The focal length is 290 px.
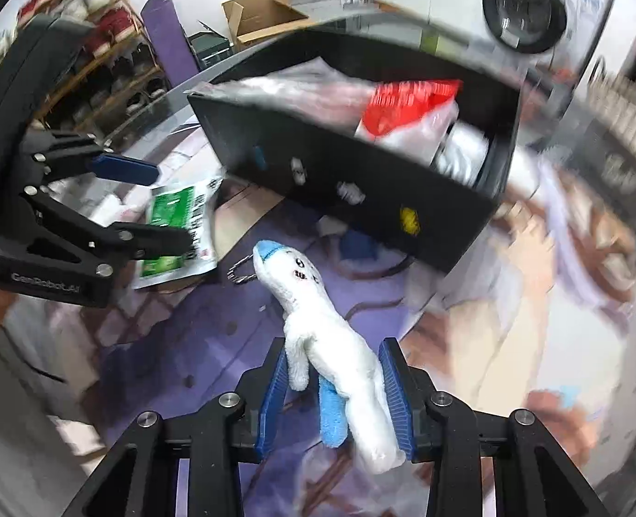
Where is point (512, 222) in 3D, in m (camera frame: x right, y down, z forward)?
(0.135, -0.028, 0.164)

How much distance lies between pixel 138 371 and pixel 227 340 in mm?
70

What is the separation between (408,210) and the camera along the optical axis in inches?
4.81

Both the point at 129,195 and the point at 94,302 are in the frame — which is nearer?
the point at 94,302

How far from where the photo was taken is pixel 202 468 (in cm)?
4.7

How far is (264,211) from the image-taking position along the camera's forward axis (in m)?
0.185

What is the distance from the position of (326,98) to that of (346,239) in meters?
0.083

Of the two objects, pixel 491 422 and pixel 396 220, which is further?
pixel 396 220

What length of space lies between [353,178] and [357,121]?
0.043 m

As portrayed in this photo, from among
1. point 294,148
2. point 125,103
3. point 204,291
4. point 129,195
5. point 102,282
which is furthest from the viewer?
point 125,103

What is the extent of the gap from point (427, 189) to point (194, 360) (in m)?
0.150

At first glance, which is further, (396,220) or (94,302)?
(396,220)

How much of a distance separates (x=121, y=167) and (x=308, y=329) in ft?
0.582

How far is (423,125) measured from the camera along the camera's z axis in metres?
0.114

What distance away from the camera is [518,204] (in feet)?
0.558

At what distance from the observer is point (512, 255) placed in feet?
0.506

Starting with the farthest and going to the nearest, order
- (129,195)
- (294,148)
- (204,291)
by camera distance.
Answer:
(129,195)
(204,291)
(294,148)

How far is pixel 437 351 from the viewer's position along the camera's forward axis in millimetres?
136

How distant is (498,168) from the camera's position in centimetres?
10.2

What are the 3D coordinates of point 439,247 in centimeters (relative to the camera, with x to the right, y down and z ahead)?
(5.9, -0.6, 13.1)

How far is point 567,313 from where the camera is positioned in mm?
132

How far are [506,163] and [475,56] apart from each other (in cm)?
154.9

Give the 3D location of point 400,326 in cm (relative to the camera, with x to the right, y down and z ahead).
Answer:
(4.4, 3.6, 14.4)
